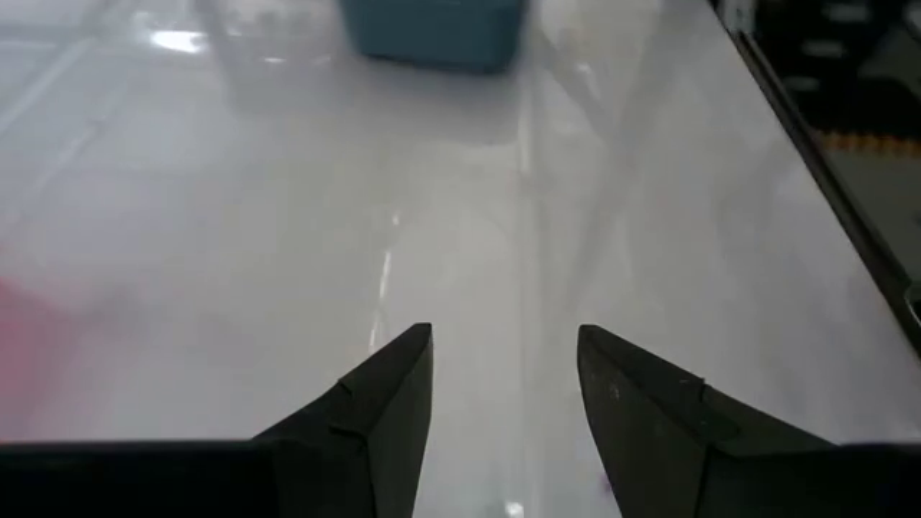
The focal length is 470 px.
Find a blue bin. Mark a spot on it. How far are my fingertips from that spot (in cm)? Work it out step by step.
Where the fingertips would meet: at (507, 344), depth ≈ 11.0 cm
Blue bin: at (429, 33), depth ≈ 33.5 cm
Forward = object depth − fingertip depth = 33.5 − 11.0 = 22.5 cm
Right of the fingertips ≈ -3.5 cm
Down from the fingertips ≈ -18.5 cm
Total distance = √(forward² + right² + down²) = √(22.5² + (-3.5)² + (-18.5)²) = 29.3 cm
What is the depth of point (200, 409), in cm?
20.4
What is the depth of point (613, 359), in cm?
8.6
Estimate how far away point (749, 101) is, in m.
0.359
